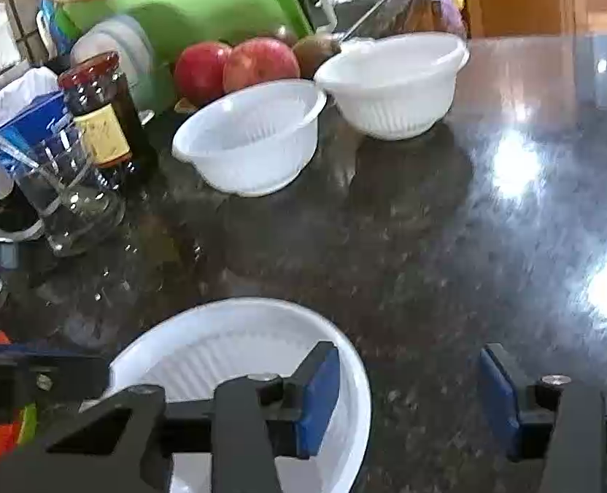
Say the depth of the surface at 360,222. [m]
Approximately 0.377 metres.
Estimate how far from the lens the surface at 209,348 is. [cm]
Approximately 24.5 centimetres.
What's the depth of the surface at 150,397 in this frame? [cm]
Approximately 9.1 centimetres.
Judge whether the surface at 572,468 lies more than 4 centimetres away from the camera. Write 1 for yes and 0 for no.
1
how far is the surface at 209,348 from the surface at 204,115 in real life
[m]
Approximately 0.285 metres.
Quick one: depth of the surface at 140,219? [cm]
Approximately 47.9 centimetres.
